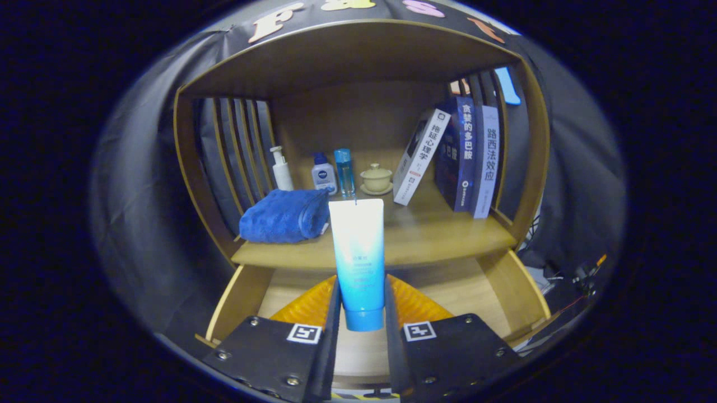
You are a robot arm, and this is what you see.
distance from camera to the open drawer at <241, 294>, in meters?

0.255 meters

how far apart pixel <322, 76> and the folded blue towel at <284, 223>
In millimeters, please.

379 millimeters

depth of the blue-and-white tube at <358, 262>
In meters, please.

0.122 meters

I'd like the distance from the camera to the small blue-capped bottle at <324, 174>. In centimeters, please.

47.7 centimeters

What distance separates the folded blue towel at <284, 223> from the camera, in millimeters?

299 millimeters

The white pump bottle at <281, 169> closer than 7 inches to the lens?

No

